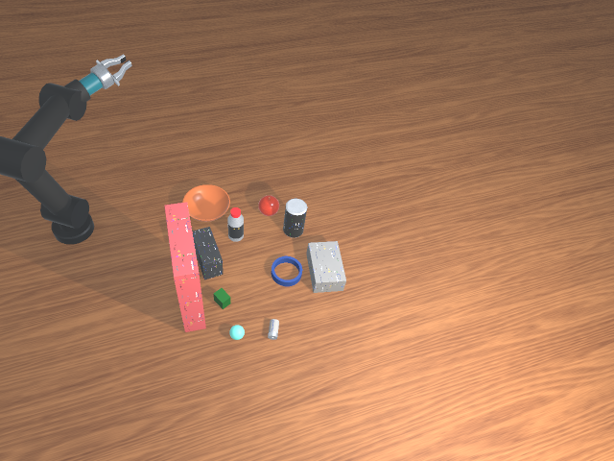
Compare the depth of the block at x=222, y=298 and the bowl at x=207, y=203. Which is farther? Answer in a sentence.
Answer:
Between the block at x=222, y=298 and the bowl at x=207, y=203, the more distant from the lens is the bowl.
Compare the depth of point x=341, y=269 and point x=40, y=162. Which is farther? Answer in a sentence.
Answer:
Between point x=341, y=269 and point x=40, y=162, the more distant from the lens is point x=341, y=269.
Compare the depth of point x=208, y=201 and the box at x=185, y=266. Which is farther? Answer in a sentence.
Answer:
Between point x=208, y=201 and the box at x=185, y=266, the more distant from the lens is point x=208, y=201.
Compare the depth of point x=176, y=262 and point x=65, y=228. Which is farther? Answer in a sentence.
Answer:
Between point x=176, y=262 and point x=65, y=228, the more distant from the lens is point x=65, y=228.
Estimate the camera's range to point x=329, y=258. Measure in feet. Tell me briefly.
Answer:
From the lens, point x=329, y=258 is about 4.7 feet away.
